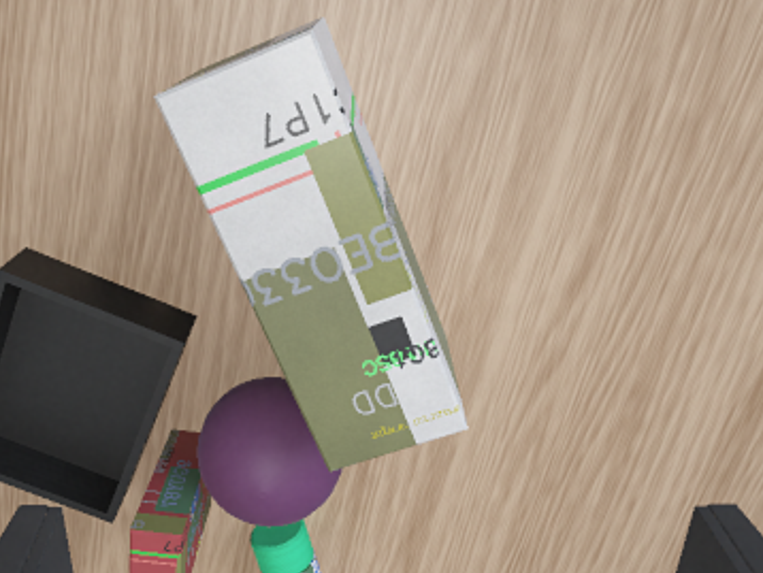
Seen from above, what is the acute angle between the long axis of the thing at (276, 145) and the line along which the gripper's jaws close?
67°
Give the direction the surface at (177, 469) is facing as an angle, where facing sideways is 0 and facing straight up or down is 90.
0°
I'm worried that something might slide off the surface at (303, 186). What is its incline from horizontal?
0°
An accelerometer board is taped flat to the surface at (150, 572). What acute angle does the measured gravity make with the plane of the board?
90°
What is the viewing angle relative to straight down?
22°
